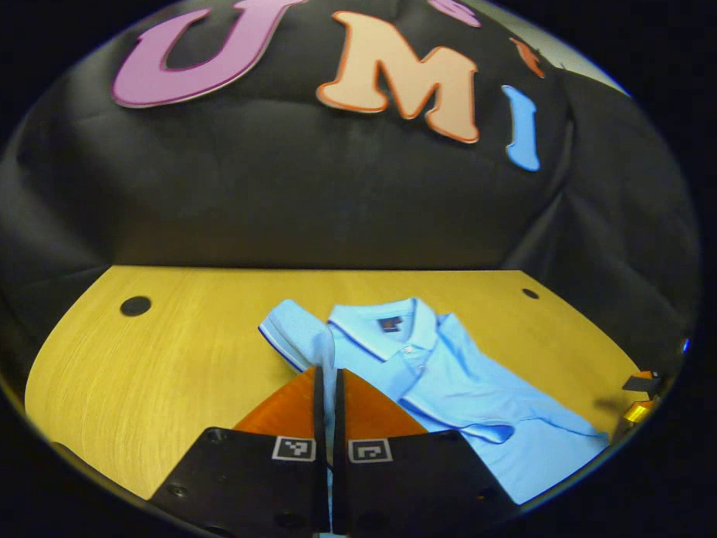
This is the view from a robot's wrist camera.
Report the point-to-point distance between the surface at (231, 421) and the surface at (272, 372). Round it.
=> Around 3 inches.
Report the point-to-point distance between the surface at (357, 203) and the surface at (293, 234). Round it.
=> Around 5 inches.
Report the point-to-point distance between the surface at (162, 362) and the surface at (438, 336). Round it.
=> Around 14 inches.
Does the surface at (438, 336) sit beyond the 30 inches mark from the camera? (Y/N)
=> N
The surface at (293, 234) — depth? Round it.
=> Looks like 15 inches.
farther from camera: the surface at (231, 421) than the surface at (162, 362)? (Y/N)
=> N
